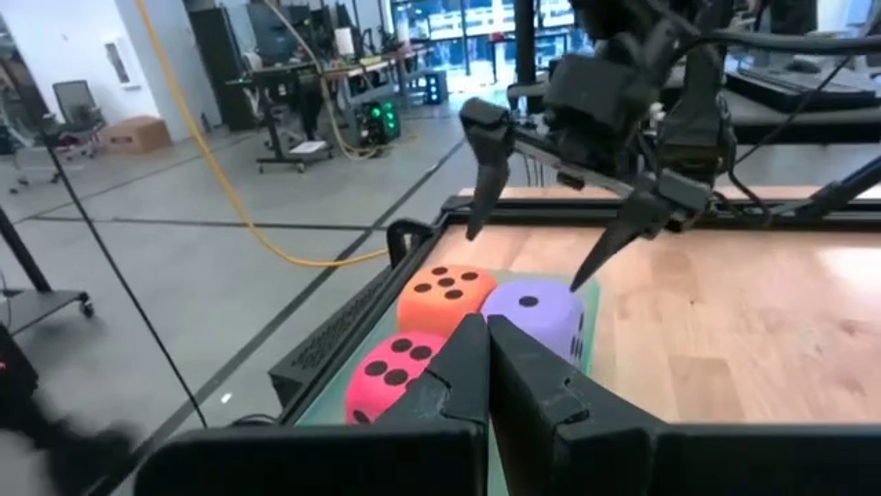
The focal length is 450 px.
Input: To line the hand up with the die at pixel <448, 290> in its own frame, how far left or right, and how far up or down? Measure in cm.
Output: 0.8 cm to the left, 11.1 cm down
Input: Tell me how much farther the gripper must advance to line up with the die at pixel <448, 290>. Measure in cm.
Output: about 26.5 cm
